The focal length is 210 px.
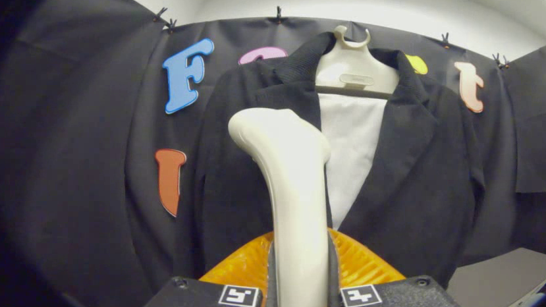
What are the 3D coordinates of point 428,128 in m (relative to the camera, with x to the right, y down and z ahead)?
(0.182, -0.033, 0.200)

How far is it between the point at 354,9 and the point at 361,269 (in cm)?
124.8

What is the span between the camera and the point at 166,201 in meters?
0.703

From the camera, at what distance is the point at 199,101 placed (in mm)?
701

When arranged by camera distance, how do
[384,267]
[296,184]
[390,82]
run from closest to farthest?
[384,267], [296,184], [390,82]

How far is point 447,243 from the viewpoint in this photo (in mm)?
169

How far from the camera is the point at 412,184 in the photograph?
19.3cm

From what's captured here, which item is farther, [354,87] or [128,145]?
[128,145]

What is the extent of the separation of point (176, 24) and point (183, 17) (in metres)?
0.637

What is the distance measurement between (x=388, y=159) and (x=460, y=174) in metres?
0.122

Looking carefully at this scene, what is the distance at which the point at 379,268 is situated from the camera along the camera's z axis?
77mm

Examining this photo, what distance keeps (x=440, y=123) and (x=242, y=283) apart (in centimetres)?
28.9

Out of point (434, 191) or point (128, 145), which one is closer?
point (434, 191)

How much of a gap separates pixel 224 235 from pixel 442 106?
0.336 metres

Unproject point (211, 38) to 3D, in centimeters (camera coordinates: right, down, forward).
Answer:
(-28.3, -54.3, 74.1)

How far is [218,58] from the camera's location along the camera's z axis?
2.395ft

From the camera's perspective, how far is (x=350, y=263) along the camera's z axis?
0.088 metres

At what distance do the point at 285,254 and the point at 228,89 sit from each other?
0.226m

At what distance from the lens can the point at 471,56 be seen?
1.891 feet

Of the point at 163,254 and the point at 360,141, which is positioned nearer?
the point at 360,141

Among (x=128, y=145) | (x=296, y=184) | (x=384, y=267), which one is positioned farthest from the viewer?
(x=128, y=145)

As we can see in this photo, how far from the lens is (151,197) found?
698mm

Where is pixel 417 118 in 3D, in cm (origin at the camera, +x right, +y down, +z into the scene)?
(16.8, -4.6, 20.3)
